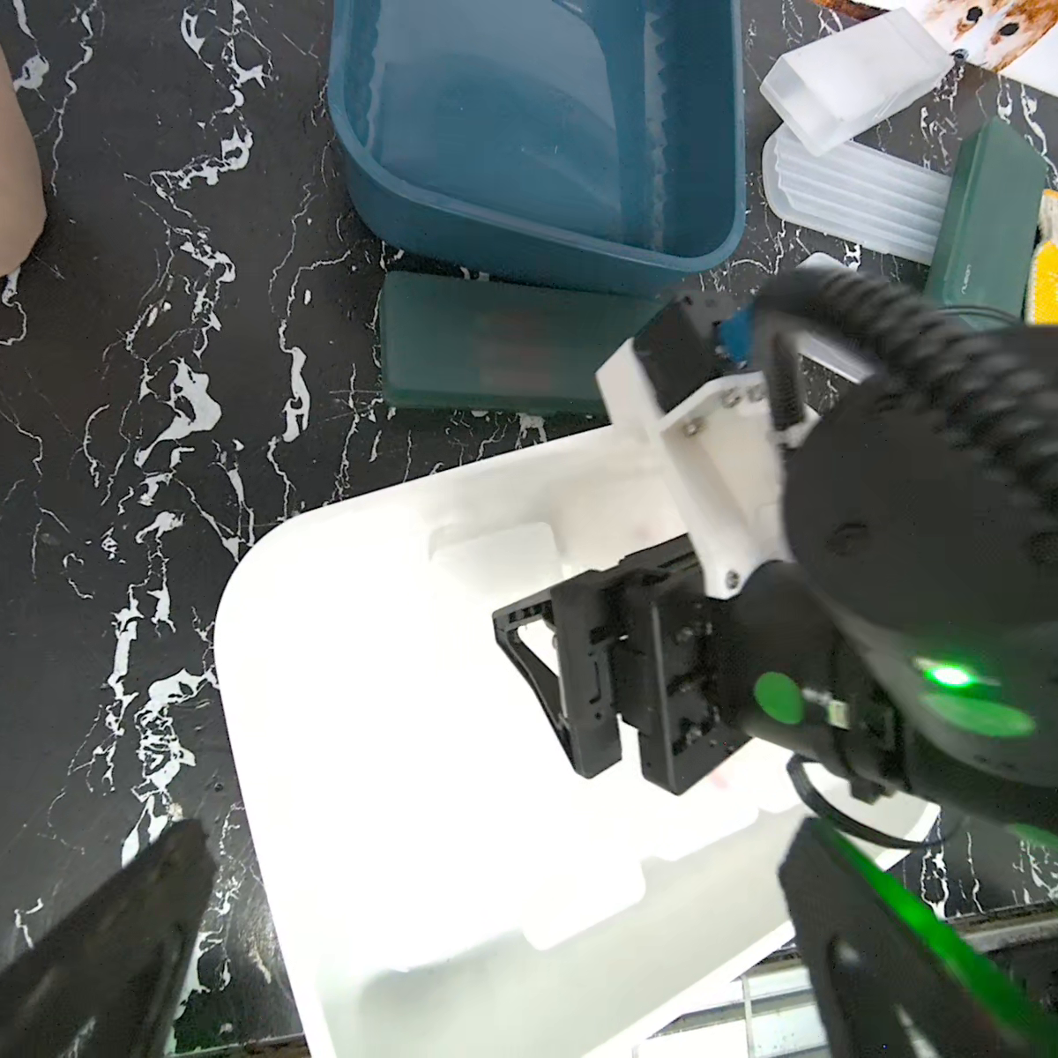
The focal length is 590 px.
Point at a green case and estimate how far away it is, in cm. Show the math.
Position in the image: (489, 346)
Edges: (509, 410), (522, 286)
Size in the image = √((522 − 509)² + (410 − 286)²) = 125 px
Physical size ≈ 7.3 cm
Distance from the camera = focal length × physical size ÷ size in the image = 590 × 7.3 ÷ 125 = 34.5 cm
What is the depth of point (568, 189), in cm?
41.1
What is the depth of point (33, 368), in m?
0.30
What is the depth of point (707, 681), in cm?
18.5
